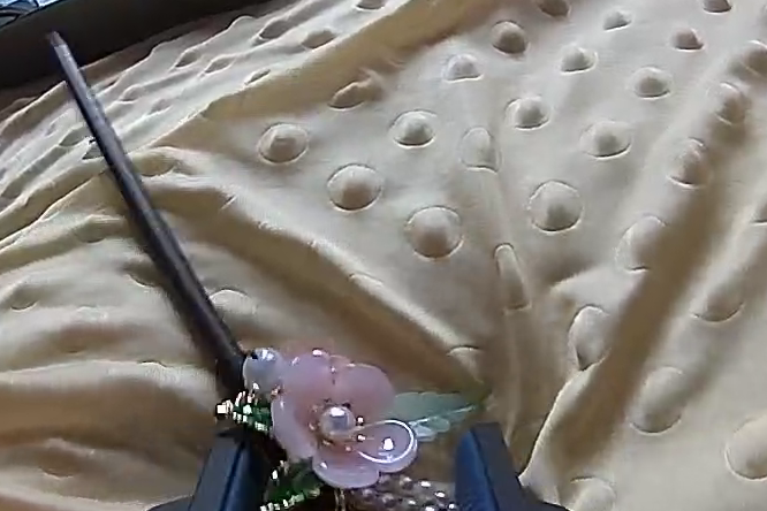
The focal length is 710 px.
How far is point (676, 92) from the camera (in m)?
0.14
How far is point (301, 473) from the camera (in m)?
0.11
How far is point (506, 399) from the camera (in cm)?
11.5
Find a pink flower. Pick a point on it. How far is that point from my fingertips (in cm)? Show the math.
Where the fingertips would meet: pixel (354, 463), depth ≈ 12.9 cm
Pink flower: pixel (334, 424), depth ≈ 11.2 cm
Ahead = object depth - fingertip depth = 11.2 - 12.9 = -1.7 cm
Right of the fingertips ≈ -0.3 cm
Down from the fingertips ≈ -1.2 cm
Total distance = √(ahead² + right² + down²) = √((-1.7)² + (-0.3)² + (-1.2)²) = 2.1 cm
